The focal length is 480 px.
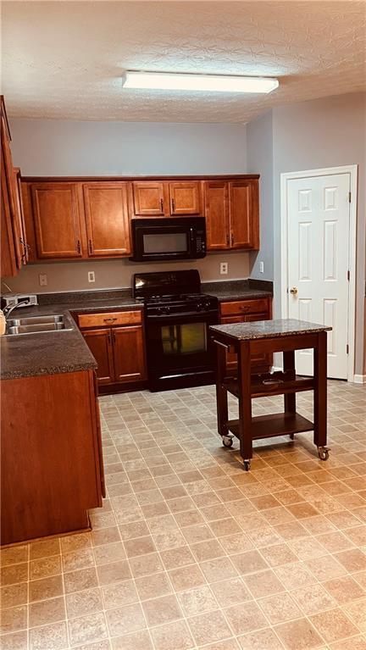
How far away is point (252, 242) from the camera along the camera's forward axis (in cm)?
518

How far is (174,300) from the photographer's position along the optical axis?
4785mm

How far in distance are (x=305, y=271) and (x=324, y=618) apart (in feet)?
11.2

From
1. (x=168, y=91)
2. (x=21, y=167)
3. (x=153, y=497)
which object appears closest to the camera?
(x=153, y=497)

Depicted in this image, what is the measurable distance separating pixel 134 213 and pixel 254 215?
4.30 ft

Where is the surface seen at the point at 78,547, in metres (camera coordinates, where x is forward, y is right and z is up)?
(2.30, -0.51, -1.08)

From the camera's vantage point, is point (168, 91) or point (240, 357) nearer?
point (240, 357)

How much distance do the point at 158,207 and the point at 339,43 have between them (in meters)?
2.25

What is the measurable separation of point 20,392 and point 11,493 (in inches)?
19.5

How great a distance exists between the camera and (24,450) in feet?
7.51

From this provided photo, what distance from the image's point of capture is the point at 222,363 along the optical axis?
10.8 ft

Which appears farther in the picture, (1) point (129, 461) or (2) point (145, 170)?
(2) point (145, 170)

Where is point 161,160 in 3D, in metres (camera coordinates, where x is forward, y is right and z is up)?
(5.03, -0.23, 1.74)

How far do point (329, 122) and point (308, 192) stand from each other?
0.64 m

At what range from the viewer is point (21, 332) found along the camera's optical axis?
3.70 meters

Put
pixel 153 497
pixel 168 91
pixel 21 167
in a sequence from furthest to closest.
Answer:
pixel 21 167 → pixel 168 91 → pixel 153 497

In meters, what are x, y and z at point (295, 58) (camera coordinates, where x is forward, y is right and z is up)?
(3.31, 0.78, 1.85)

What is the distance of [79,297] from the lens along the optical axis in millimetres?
4945

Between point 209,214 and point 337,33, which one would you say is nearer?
point 337,33

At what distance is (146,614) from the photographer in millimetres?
1869

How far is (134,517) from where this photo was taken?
2539 millimetres

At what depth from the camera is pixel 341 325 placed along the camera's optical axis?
4621 mm

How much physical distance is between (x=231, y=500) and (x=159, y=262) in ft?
10.1
